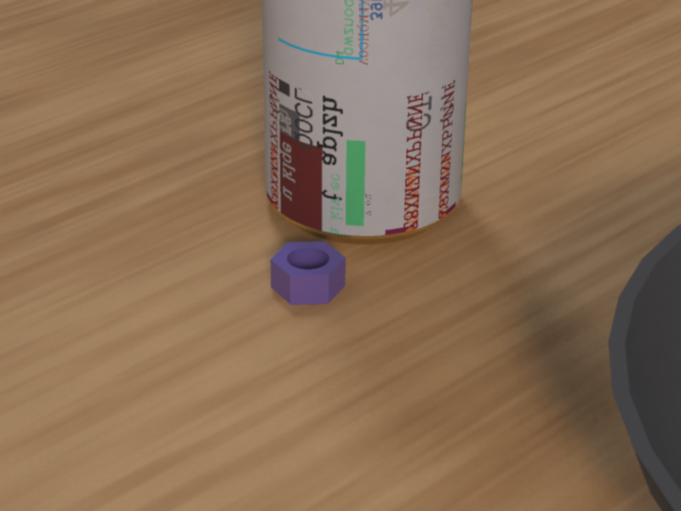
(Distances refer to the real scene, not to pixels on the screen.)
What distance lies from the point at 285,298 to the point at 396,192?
0.040 m

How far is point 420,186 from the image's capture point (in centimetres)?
38.6

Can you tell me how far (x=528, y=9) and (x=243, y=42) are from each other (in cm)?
10.4

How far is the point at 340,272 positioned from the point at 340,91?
0.044m

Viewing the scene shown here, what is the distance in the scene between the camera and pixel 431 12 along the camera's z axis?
0.362 metres

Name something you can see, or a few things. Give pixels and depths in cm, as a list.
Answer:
- nut (307, 272): 36.6 cm

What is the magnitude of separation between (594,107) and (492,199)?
7.0 cm

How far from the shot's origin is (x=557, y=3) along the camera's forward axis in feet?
1.774

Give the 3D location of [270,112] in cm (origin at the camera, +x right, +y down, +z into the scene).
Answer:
(-1.8, -3.7, 38.9)

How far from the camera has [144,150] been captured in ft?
1.443

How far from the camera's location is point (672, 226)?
1.328 feet

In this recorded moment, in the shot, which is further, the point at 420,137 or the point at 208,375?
the point at 420,137

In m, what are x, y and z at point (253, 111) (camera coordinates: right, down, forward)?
(-0.027, -0.044, 0.462)

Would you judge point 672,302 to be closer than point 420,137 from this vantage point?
Yes

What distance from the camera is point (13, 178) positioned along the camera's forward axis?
1.392ft

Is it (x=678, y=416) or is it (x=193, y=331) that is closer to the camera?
(x=678, y=416)

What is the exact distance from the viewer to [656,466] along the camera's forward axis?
245 millimetres

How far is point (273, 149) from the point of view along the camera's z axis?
15.45 inches
